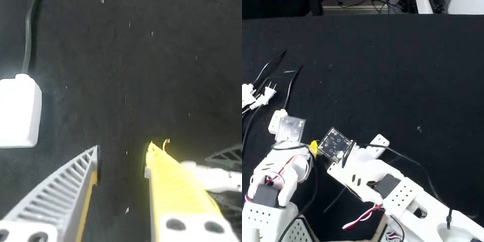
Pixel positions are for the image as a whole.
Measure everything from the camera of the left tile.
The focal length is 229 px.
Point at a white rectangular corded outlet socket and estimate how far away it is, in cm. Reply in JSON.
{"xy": [14, 111], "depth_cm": 15.3}
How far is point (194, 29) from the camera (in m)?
0.20
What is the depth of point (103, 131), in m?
0.17
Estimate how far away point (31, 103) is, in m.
0.16
